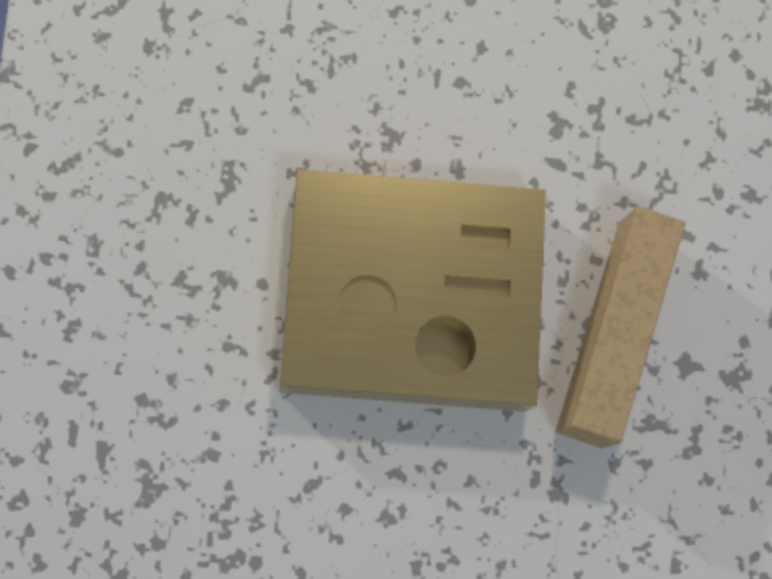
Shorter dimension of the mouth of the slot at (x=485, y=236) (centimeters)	1 centimetre
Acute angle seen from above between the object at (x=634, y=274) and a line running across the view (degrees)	72°
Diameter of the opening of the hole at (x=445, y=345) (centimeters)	3 centimetres
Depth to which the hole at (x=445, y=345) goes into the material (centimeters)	2 centimetres
